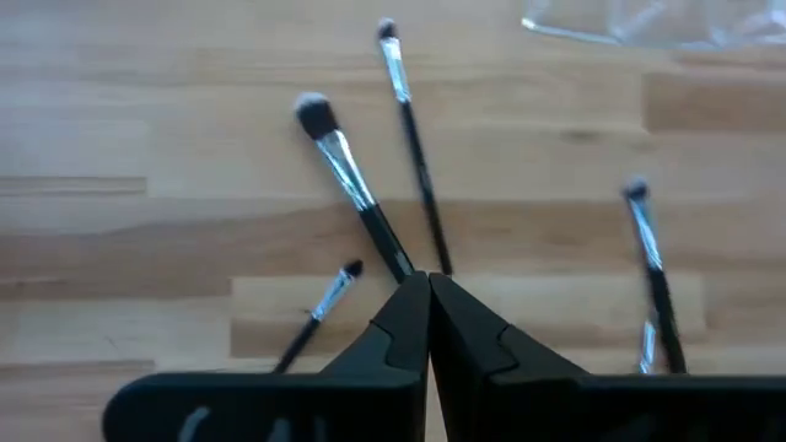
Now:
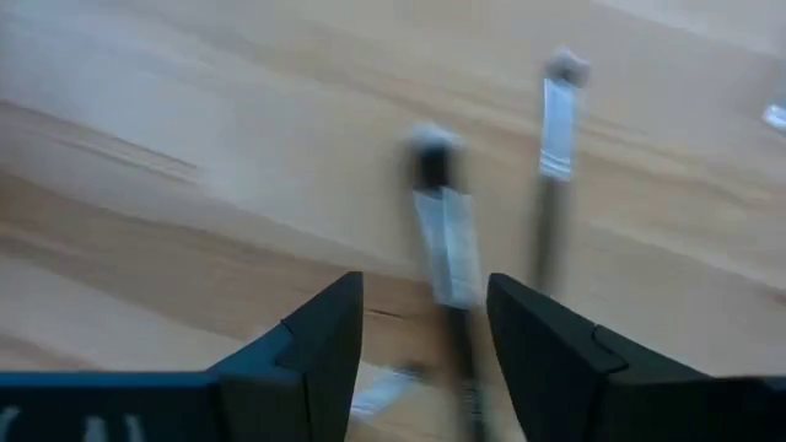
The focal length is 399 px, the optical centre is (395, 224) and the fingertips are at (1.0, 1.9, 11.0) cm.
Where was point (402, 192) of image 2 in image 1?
[304, 144]
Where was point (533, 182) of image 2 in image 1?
[393, 111]
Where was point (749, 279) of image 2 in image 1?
[554, 130]
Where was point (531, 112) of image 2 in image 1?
[376, 65]
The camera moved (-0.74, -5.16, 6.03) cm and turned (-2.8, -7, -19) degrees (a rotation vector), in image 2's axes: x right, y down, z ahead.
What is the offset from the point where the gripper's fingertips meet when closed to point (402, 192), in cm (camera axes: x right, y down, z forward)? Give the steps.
In image 1: (304, 144)
Lens distortion: small
With the camera's turn undone = (304, 144) rotated by (2.8, 7, 19) degrees = (386, 108)
Shift in y = 108 - 192 = -84 px
Pixels from centre = 108 - 224 = -116 px
Depth = (focal length * move down - pixels from centre * move ahead) / shift = (399 * (-5.16) - (-116) * 6.03) / (-84) = (-2058.84 - (-699.48)) / (-84) = -1359.36 / (-84) = 16.2 cm
Right of the camera = (x - centre x) * depth / focal length = (402 - 395) * 16.2 / 399 = 0.3 cm
Down from the camera = (y - centre y) * depth / focal length = (192 - 224) * 16.2 / 399 = -1.3 cm
From the fingertips = (right, down, depth) - fingertips = (0.3, -1.3, 16.2) - (1.0, 1.9, 11.0) = (-0.7, -3.2, 5.2) cm
Between the fingers? no
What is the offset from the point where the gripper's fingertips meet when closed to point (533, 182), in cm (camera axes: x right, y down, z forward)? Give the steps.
In image 1: (393, 111)
Lens distortion: small
With the camera's turn undone = (393, 111) rotated by (2.8, 7, 19) degrees = (483, 102)
Shift in y = 102 - 182 = -80 px
Pixels from centre = 102 - 224 = -122 px
Depth = (focal length * move down - pixels from centre * move ahead) / shift = (399 * (-5.16) - (-122) * 6.03) / (-80) = (-2058.84 - (-735.66)) / (-80) = -1323.18 / (-80) = 16.5 cm
Right of the camera = (x - centre x) * depth / focal length = (533 - 395) * 16.5 / 399 = 5.7 cm
Down from the camera = (y - centre y) * depth / focal length = (182 - 224) * 16.5 / 399 = -1.7 cm
From the fingertips = (right, down, depth) - fingertips = (5.7, -1.7, 16.5) - (1.0, 1.9, 11.0) = (4.7, -3.6, 5.5) cm
Between the fingers? no
